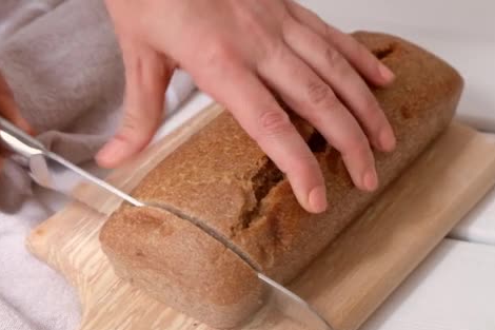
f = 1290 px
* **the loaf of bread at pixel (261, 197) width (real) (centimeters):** 8
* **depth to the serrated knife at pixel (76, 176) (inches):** 28
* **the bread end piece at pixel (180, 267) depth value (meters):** 0.62
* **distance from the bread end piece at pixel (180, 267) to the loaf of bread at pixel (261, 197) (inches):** 2
